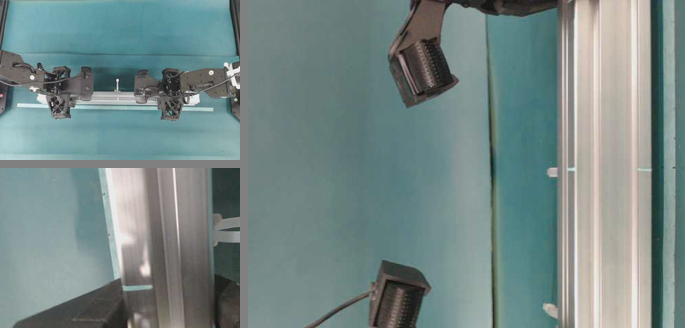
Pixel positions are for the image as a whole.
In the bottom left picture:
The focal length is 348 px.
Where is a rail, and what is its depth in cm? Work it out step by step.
Pixel: (160, 208)
Edge pixels: (118, 254), (212, 252)
Size in the image = sqrt((212 - 118)**2 + (254 - 252)**2) = 94 px
Physical size ~ 3.0 cm
Depth = focal length * physical size / size in the image = 348 * 3.0 / 94 = 11.1 cm
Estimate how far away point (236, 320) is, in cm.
9.7
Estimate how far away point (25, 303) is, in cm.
18.5
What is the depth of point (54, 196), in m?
0.16
